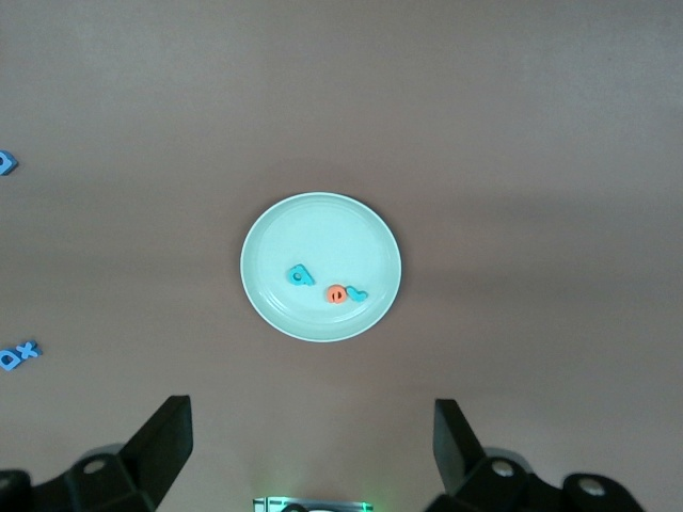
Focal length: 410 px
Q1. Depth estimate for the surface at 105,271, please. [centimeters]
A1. around 54.4cm

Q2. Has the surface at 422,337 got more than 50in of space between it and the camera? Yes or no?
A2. no

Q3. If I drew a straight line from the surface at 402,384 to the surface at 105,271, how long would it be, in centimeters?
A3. around 43.7cm

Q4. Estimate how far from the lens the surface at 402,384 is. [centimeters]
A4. around 59.3cm

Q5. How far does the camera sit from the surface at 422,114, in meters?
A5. around 0.471m

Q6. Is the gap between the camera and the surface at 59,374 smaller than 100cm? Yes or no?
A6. yes

